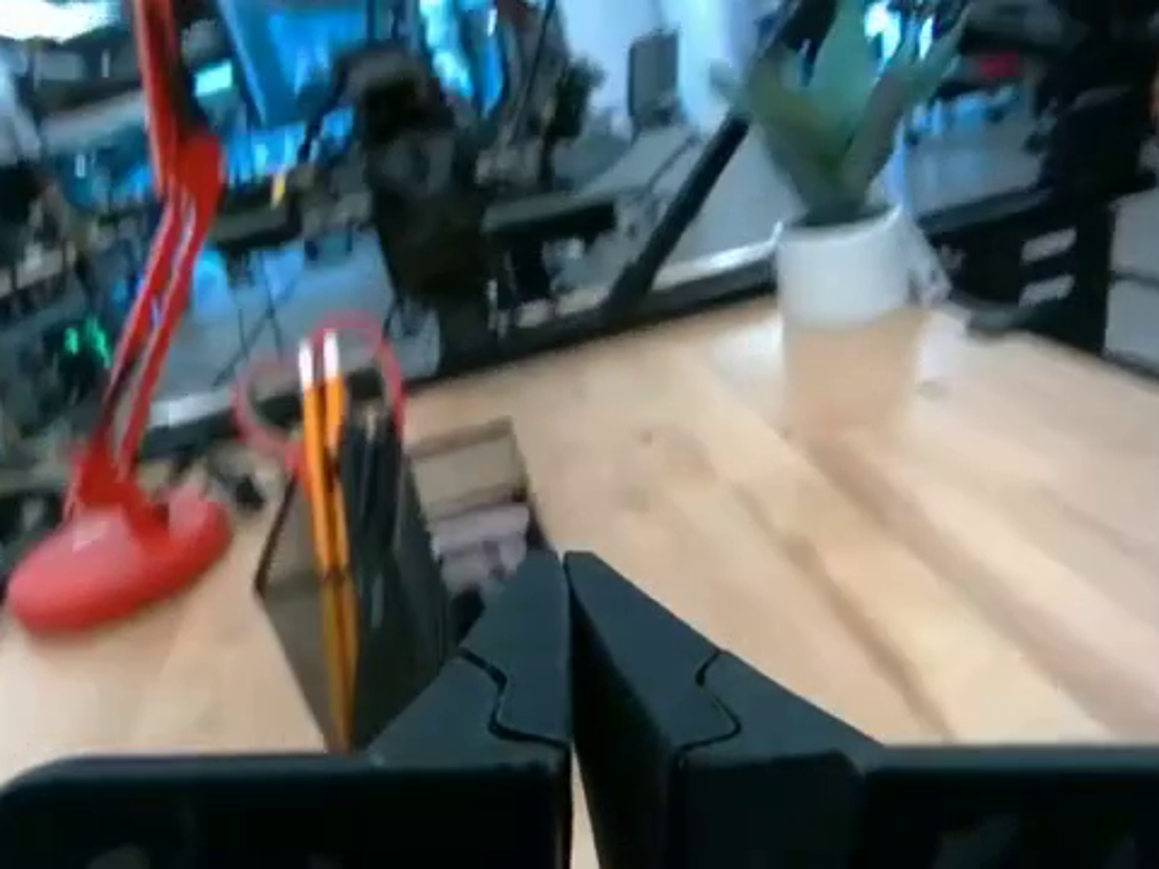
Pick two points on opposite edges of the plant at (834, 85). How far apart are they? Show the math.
Actual span ≈ 11.8 cm
Edge pixels: (764, 49), (901, 120)
Apparent span = √((901 − 764)² + (120 − 49)²) = 154 px
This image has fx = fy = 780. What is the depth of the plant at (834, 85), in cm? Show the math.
Distance = focal length × actual span ÷ apparent span = 780 × 11.8 ÷ 154 = 59.8 cm
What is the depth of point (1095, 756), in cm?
3.4
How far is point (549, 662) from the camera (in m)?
0.072
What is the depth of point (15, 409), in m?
4.238
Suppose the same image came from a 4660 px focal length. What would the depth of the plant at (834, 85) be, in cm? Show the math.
Distance = focal length × actual span ÷ apparent span = 4660 × 11.8 ÷ 154 = 357.1 cm
